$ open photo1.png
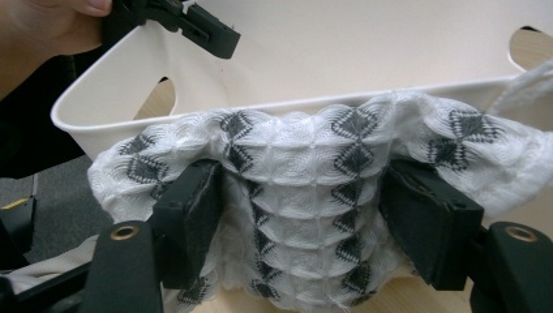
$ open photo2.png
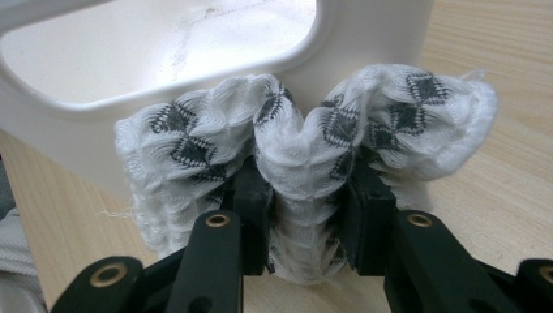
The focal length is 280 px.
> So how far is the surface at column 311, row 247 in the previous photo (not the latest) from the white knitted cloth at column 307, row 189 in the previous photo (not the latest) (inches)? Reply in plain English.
The distance of the surface at column 311, row 247 in the previous photo (not the latest) from the white knitted cloth at column 307, row 189 in the previous photo (not the latest) is about 0.8 inches.
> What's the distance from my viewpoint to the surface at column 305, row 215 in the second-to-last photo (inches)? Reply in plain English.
In camera coordinates, the surface at column 305, row 215 in the second-to-last photo has a depth of 3.2 inches.
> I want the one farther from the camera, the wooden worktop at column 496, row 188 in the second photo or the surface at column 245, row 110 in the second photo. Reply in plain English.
Depth comparison of the wooden worktop at column 496, row 188 in the second photo and the surface at column 245, row 110 in the second photo: the farther is the wooden worktop at column 496, row 188 in the second photo.
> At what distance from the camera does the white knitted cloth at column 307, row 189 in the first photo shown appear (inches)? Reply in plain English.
The white knitted cloth at column 307, row 189 in the first photo shown is at a depth of 3.1 inches.
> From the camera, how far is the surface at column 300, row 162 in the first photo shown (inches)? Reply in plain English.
Measured from the camera, the surface at column 300, row 162 in the first photo shown is 3.0 inches away.
